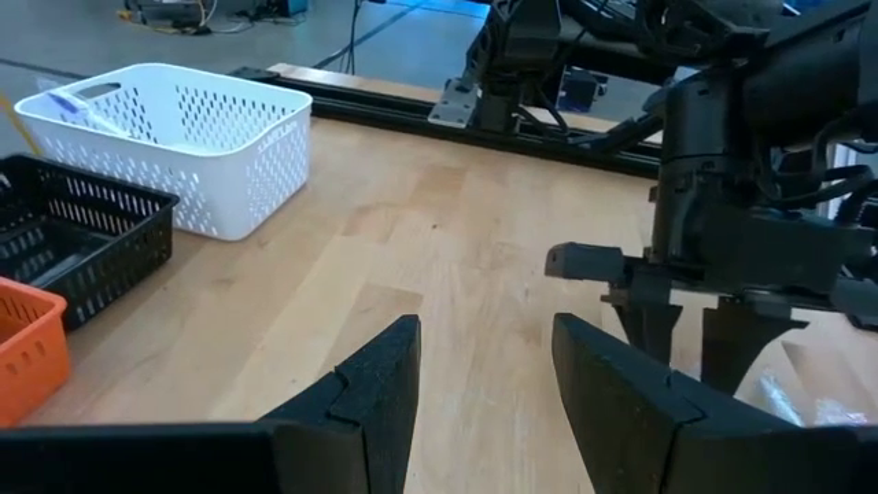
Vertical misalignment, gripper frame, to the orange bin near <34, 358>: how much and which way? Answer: Down by 3.0 inches.
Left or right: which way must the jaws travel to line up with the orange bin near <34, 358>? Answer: Left.
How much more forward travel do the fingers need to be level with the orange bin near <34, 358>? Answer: 3.9 inches.
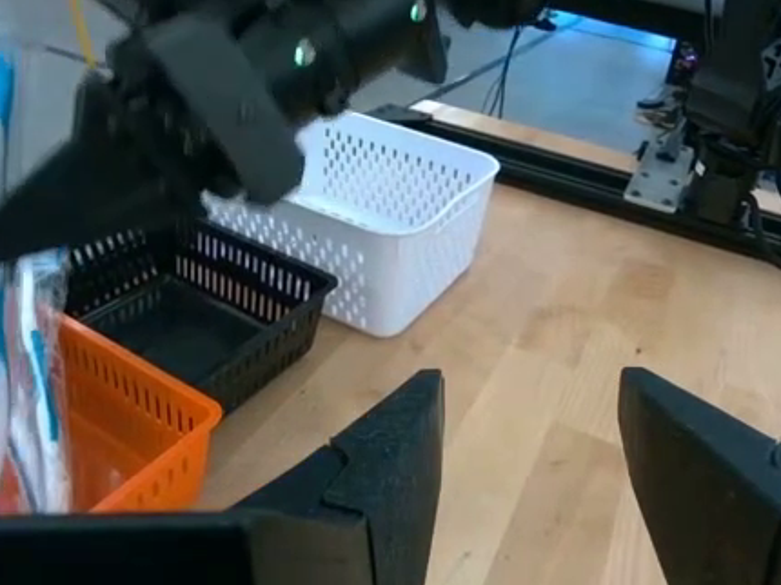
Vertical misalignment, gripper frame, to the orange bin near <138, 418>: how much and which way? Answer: Down by 3.8 inches.
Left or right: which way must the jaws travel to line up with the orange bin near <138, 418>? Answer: Left.
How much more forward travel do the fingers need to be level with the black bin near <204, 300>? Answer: 10.6 inches.
